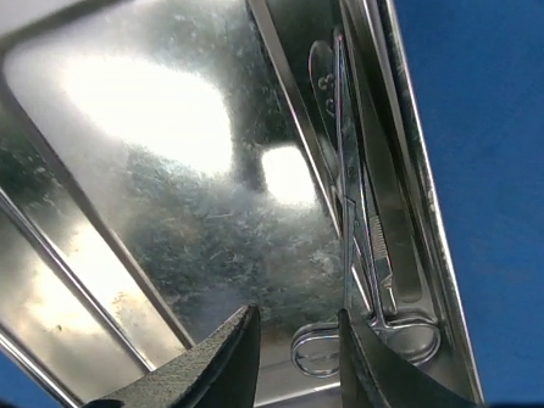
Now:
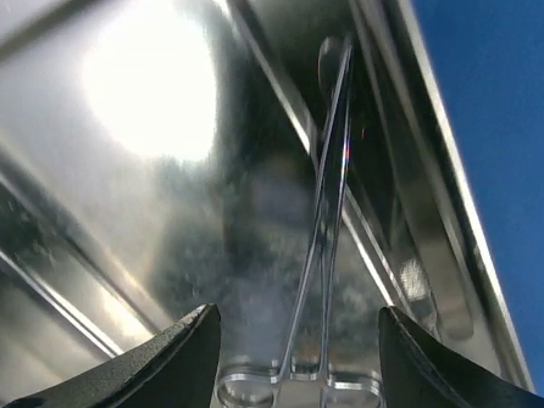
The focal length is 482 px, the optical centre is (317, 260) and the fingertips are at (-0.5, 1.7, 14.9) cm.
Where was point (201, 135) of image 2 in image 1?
[212, 112]
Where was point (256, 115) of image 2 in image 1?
[258, 95]
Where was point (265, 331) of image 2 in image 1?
[243, 287]
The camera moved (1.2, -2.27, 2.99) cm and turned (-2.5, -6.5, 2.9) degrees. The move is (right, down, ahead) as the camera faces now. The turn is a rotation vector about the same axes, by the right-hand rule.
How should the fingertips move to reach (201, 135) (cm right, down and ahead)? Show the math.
Same point in image 1: (212, 112)
Lens distortion: small
Without the rotation = (212, 112) rotated by (2.5, 6.5, -2.9) degrees = (259, 96)
Shift in x = 259 - 201 = 58 px
Pixels from centre = 259 - 317 = -58 px
Depth = (focal length * move right - pixels from centre * move ahead) / shift = (482 * 1.2 - (-58) * 2.99) / 58 = (578.4 - (-173.42)) / 58 = 751.82 / 58 = 13.0 cm
Right of the camera = (x - centre x) * depth / focal length = (201 - 317) * 13.0 / 482 = -3.1 cm
Down from the camera = (y - centre y) * depth / focal length = (135 - 260) * 13.0 / 482 = -3.4 cm
Offset = (right, down, depth) - fingertips = (-3.1, -3.4, 13.0) - (-0.5, 1.7, 14.9) = (-2.6, -5.1, -1.9) cm
Would closing now pinch that exact spot? no
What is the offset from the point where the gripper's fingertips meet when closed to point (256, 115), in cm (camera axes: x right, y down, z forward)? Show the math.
Same point in image 1: (258, 95)
Lens distortion: small
Without the rotation = (258, 95) rotated by (2.5, 6.5, -2.9) degrees = (304, 74)
Shift in x = 304 - 256 = 48 px
Pixels from centre = 304 - 317 = -13 px
Depth = (focal length * move right - pixels from centre * move ahead) / shift = (482 * 1.2 - (-13) * 2.99) / 48 = (578.4 - (-38.87)) / 48 = 617.27 / 48 = 12.9 cm
Right of the camera = (x - centre x) * depth / focal length = (256 - 317) * 12.9 / 482 = -1.6 cm
Down from the camera = (y - centre y) * depth / focal length = (115 - 260) * 12.9 / 482 = -3.9 cm
Offset = (right, down, depth) - fingertips = (-1.6, -3.9, 12.9) - (-0.5, 1.7, 14.9) = (-1.1, -5.6, -2.0) cm
Would closing now pinch that exact spot? no
